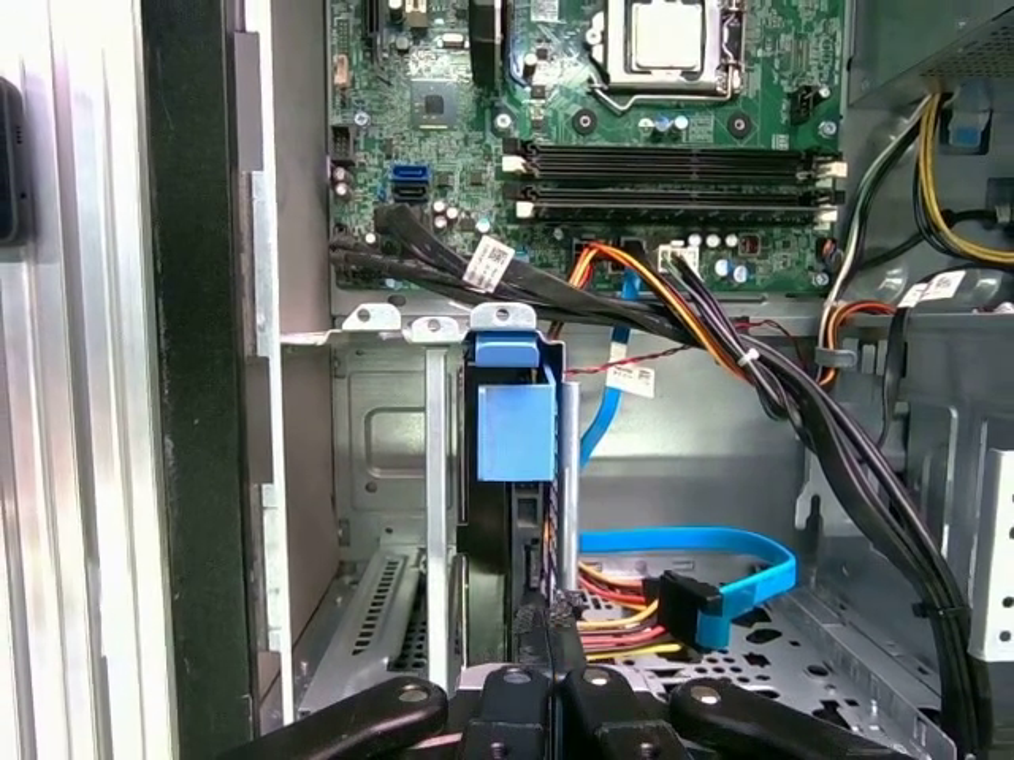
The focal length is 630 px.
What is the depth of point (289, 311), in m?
0.232
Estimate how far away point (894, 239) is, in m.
0.315
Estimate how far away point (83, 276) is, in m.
0.313
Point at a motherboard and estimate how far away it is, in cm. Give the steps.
Pixel: (659, 130)
Opposite edges: (331, 147), (837, 147)
Size in pixels = 837 − 331 = 506 px
Real size ≈ 24.0 cm
Depth = focal length × real size / size in pixels = 630 × 24.0 / 506 = 29.9 cm
